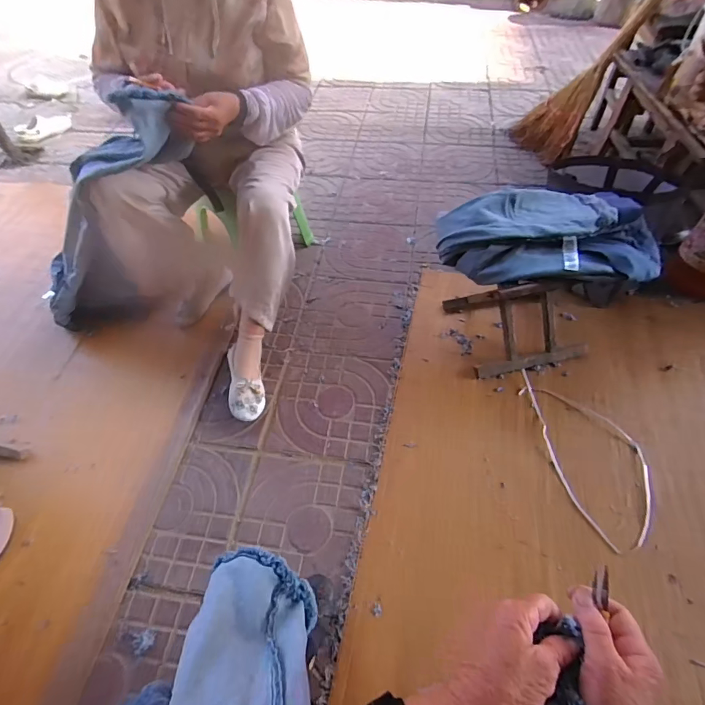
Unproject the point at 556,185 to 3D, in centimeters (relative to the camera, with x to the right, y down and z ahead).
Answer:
(51.5, -42.2, 107.7)

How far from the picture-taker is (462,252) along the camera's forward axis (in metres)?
0.93

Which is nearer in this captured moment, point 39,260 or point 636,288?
point 636,288

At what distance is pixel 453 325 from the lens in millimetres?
1186

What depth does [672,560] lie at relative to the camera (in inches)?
30.58

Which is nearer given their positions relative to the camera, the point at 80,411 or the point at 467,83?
the point at 80,411

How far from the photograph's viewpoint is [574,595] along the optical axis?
370 mm

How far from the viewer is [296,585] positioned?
495 mm

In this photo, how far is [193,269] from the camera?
1190 millimetres

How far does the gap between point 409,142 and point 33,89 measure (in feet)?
6.34

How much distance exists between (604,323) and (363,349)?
2.104ft

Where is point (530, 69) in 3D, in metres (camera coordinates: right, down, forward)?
(0.872, -1.382, 2.078)

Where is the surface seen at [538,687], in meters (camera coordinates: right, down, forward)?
(0.135, 0.243, 0.308)

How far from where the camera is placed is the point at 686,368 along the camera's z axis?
39.88 inches

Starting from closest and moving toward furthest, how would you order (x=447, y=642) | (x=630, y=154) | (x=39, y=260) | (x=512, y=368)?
1. (x=447, y=642)
2. (x=512, y=368)
3. (x=630, y=154)
4. (x=39, y=260)

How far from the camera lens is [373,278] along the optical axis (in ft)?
4.34

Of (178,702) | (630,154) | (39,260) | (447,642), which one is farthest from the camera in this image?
(39,260)

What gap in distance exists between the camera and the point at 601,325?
1121 millimetres

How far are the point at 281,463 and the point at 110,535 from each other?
369 millimetres

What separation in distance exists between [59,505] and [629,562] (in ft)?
3.84

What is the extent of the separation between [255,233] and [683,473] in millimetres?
1042

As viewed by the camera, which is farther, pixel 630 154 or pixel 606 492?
pixel 630 154

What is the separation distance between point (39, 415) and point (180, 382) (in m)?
0.35
